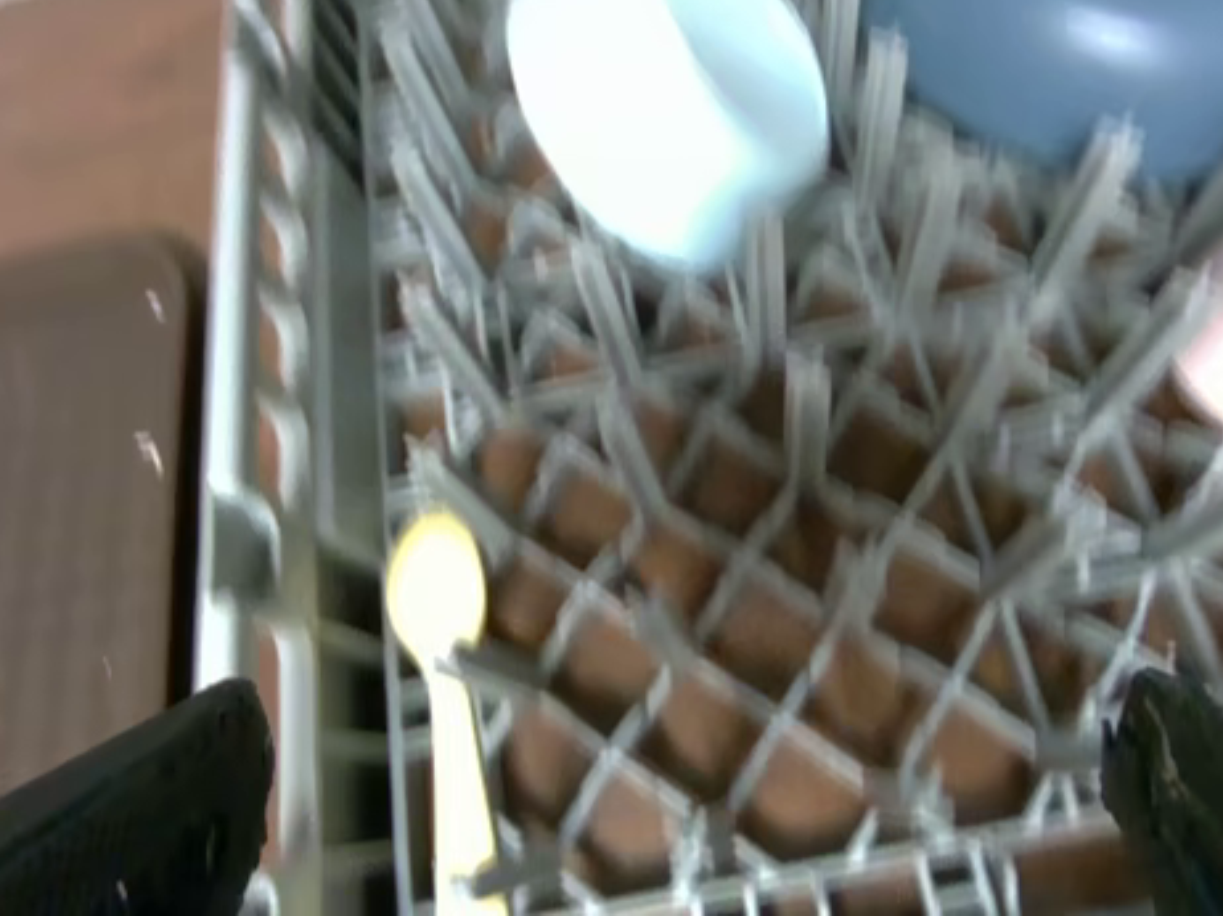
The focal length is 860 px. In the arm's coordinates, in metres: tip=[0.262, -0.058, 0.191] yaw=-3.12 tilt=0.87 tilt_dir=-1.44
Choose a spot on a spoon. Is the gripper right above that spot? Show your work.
Spoon: at (432, 589)
Where the gripper would land: (753, 804)
Offset right in the picture ≈ -0.102 m
Offset up in the picture ≈ 0.063 m
Picture right, in the arm's axes = (cos(yaw), sin(yaw)) = (cos(-3.12), sin(-3.12)) = (-1.000, -0.022)
Picture up, in the arm's axes = (-sin(yaw), cos(yaw)) = (0.022, -1.000)
Move = offset right × picture right + offset up × picture up = -0.102 × (-1.000, -0.022) + 0.063 × (0.022, -1.000) = (0.103, -0.061) m
Target = tip + move = (0.262, -0.058) + (0.103, -0.061) = (0.365, -0.119) m
Distance to move = √(0.103² + (-0.061)²) = 0.120 m
Lined up (within 0.02 m)? 0.120 ≥ 0.02, so no
